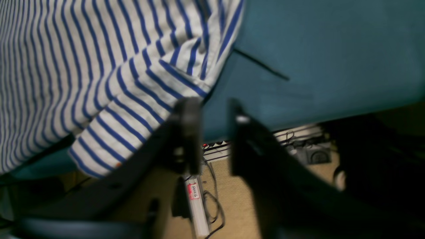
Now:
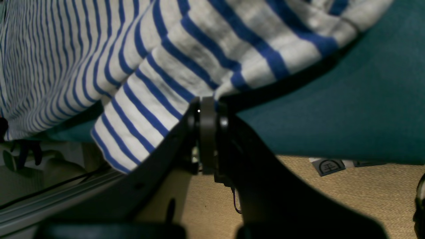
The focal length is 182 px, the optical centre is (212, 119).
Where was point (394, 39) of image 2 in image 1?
[226, 84]
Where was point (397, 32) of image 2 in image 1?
[227, 81]
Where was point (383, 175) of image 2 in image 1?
hidden
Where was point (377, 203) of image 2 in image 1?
hidden
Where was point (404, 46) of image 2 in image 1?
[229, 86]
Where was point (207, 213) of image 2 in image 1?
out of view
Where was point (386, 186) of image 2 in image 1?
hidden
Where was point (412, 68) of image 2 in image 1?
[233, 94]
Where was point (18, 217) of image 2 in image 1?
out of view
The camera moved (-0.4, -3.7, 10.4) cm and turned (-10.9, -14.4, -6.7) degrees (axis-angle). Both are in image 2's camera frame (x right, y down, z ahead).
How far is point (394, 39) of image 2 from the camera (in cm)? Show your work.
Match in image 1: (226, 84)
Lens distortion: small
Corrected for the turn = (226, 84) rotated by (10.9, 14.4, 6.7) degrees = (283, 48)
Shift in x = 283 - 394 = -111 px
Pixels from centre = 283 - 212 = 71 px
Depth = (focal length * move right - pixels from centre * move ahead) / shift = (182 * (-0.4) - 71 * 10.4) / (-111) = (-72.8 - 738.4) / (-111) = -811.2 / (-111) = 7.3 cm
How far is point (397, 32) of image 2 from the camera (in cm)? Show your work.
Match in image 1: (227, 81)
Lens distortion: small
Corrected for the turn = (227, 81) rotated by (10.9, 14.4, 6.7) degrees = (285, 44)
Shift in x = 285 - 397 = -112 px
Pixels from centre = 285 - 212 = 73 px
Depth = (focal length * move right - pixels from centre * move ahead) / shift = (182 * (-0.4) - 73 * 10.4) / (-112) = (-72.8 - 759.2) / (-112) = -832 / (-112) = 7.4 cm
